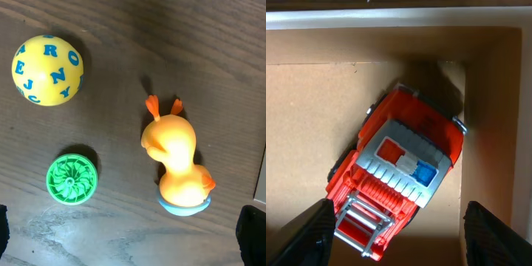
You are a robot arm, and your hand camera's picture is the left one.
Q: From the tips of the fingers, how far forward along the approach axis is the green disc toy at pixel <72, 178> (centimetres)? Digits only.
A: 12.5
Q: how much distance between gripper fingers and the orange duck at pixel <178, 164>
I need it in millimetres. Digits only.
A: 146
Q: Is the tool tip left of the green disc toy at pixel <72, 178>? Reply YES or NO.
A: NO.
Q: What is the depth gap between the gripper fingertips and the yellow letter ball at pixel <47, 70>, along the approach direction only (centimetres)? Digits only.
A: 13.4
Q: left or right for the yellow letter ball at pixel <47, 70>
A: left
